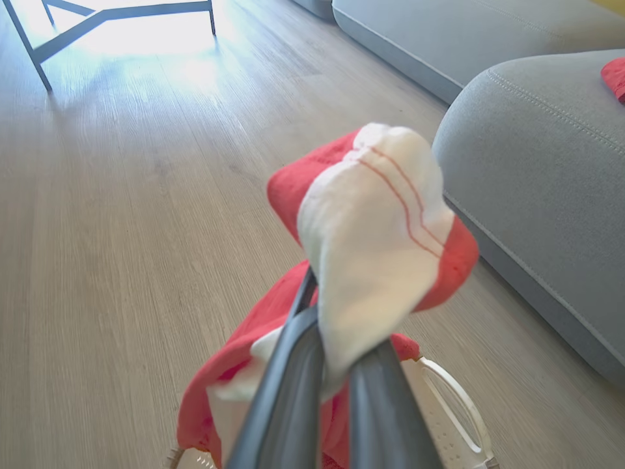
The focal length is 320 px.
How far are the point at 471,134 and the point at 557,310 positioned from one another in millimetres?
322

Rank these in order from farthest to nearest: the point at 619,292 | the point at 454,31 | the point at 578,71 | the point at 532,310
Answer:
1. the point at 454,31
2. the point at 532,310
3. the point at 578,71
4. the point at 619,292

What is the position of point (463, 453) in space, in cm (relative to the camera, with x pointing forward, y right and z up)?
(32.5, 15.9, -23.3)

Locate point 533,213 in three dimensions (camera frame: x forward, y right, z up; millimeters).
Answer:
(453, 337, 31)

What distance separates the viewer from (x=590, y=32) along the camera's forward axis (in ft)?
2.296

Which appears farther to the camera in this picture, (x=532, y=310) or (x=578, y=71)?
(x=532, y=310)

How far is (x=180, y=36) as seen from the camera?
51.23 inches

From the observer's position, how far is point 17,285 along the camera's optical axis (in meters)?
0.594

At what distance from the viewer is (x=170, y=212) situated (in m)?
0.714

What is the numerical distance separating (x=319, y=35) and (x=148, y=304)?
1354mm

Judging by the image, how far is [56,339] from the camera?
53.8cm

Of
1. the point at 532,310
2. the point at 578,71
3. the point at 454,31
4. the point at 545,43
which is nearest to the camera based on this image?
the point at 578,71

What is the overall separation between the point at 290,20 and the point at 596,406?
5.816 feet

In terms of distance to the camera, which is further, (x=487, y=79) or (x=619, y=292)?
(x=487, y=79)

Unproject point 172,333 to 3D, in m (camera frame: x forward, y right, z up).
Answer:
(0.547, -0.229, -0.162)

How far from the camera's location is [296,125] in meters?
0.944

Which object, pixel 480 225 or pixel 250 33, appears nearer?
pixel 480 225

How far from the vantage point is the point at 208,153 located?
842 mm

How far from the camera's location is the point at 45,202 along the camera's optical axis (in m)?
0.716

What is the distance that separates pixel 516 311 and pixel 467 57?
740 mm

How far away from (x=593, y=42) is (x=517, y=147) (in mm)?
598

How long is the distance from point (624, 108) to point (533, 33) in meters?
0.496

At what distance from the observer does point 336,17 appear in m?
1.366
